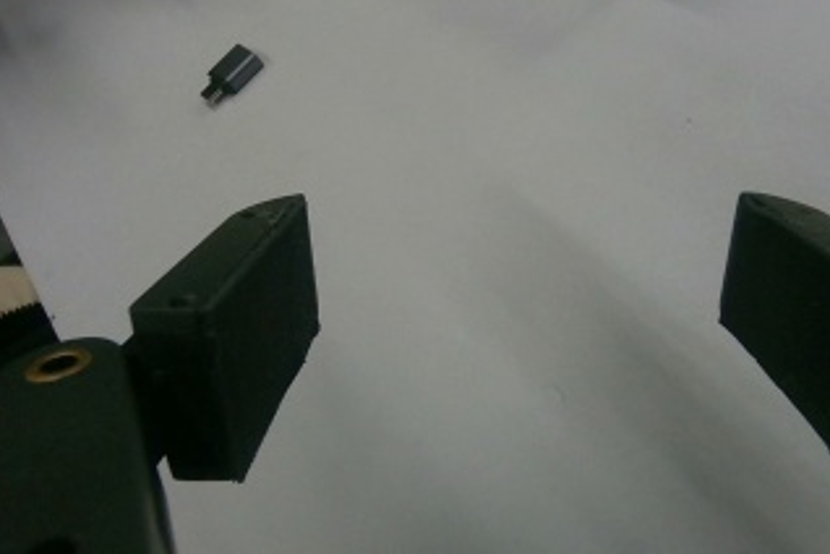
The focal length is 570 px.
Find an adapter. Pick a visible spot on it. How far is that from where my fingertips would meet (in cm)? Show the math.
Where the fingertips would meet: at (523, 283), depth: about 11.2 cm
Adapter: at (230, 69), depth: about 22.3 cm
Forward = object depth - fingertip depth = 22.3 - 11.2 = 11.1 cm
Right of the fingertips: about -10.7 cm
Down from the fingertips: about -7.7 cm
Total distance = sqrt(forward^2 + right^2 + down^2) = sqrt(11.1^2 + (-10.7)^2 + (-7.7)^2) = 17.2 cm
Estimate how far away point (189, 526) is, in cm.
15.2
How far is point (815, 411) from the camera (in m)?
0.083
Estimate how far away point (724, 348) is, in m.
0.135
